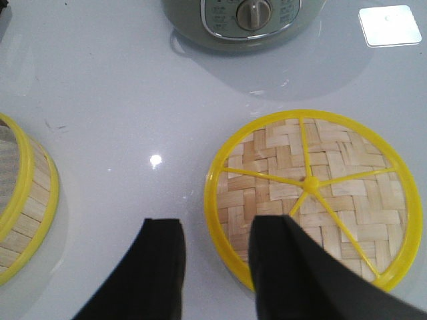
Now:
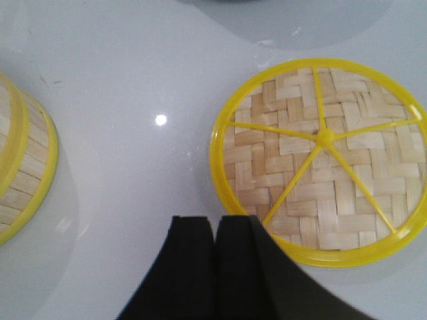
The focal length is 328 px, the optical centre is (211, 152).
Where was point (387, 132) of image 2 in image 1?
[368, 180]
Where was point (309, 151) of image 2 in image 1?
[297, 197]
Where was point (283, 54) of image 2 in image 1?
[273, 104]
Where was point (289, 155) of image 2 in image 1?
[278, 201]
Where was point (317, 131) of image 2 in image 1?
[304, 177]
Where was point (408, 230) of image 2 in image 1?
[392, 275]
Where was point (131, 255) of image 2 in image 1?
hidden
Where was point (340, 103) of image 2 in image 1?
[325, 152]
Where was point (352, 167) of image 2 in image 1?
[337, 212]
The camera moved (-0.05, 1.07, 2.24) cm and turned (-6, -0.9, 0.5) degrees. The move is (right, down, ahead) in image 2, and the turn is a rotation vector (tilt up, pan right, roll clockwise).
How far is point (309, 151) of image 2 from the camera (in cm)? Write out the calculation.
In image 1: (297, 197)
Lens distortion: small
With the camera's turn undone = (297, 197) rotated by (6, 0.9, -0.5) degrees = (302, 162)
Shift in y = 162 - 151 = 11 px
Pixels from centre = 162 - 152 = 10 px
Depth = (focal length * move down - pixels from centre * move ahead) / shift = (328 * 1.07 - 10 * 2.24) / 11 = (350.96 - 22.4) / 11 = 328.56 / 11 = 29.9 cm
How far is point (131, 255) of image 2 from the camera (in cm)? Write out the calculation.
In image 1: hidden, so can't triangulate
Depth by eye: about 32.8 cm
